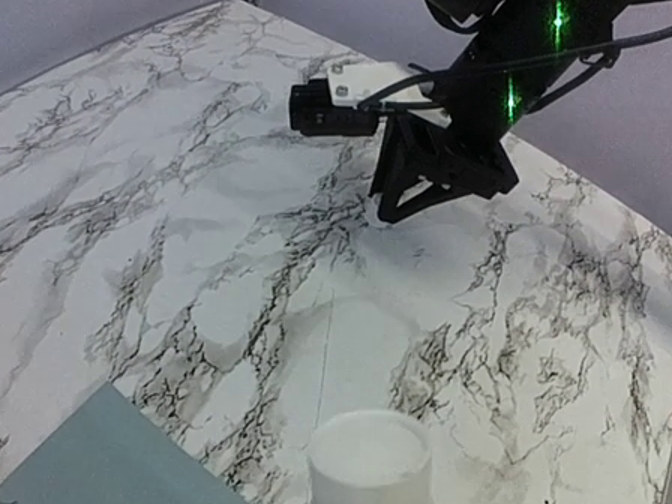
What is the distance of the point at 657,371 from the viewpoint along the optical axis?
367 millimetres

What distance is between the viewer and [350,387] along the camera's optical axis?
313 mm

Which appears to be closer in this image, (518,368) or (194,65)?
(518,368)

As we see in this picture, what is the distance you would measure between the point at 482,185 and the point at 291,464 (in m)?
0.21

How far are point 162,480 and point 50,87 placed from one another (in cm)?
41.8

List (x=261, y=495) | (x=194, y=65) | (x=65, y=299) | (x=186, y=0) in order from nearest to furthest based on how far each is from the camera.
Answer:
1. (x=261, y=495)
2. (x=65, y=299)
3. (x=194, y=65)
4. (x=186, y=0)

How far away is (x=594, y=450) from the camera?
309 millimetres

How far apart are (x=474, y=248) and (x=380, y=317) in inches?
4.63

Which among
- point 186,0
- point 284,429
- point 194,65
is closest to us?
point 284,429

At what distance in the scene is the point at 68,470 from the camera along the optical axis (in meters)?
0.24

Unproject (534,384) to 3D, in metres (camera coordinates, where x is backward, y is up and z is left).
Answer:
(-0.338, -0.096, -0.143)

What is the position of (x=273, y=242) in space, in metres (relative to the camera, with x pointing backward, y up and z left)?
(-0.380, 0.007, 0.047)

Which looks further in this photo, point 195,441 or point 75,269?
point 75,269

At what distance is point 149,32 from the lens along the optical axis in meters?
0.56

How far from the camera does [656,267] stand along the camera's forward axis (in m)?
0.46

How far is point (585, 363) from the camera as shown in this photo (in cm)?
35.8

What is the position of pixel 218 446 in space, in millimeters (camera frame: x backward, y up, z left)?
(-272, -111, 69)

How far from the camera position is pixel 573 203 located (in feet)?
1.62

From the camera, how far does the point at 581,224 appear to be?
471 millimetres

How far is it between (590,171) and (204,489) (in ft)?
1.86

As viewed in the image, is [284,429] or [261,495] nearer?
[261,495]

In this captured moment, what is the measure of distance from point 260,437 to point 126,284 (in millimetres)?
141
